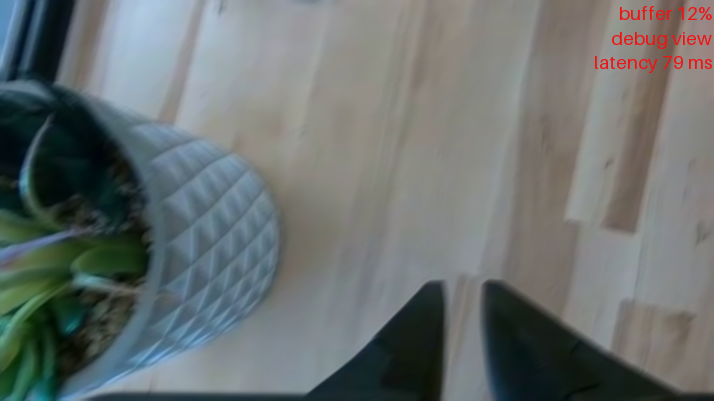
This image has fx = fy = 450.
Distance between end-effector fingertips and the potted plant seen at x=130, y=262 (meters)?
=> 0.140
